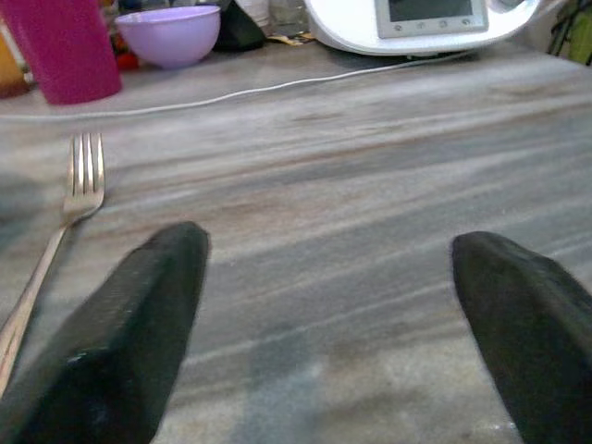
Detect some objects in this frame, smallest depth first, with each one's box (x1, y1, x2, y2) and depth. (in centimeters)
black plastic object: [452, 232, 592, 444], 7.0 cm
silver fork: [0, 134, 105, 398], 22.1 cm
magenta plastic cup: [0, 0, 121, 105], 38.0 cm
white appliance with display: [306, 0, 543, 56], 42.0 cm
purple bowl: [116, 6, 220, 68], 46.9 cm
black plastic object: [214, 0, 265, 52], 55.6 cm

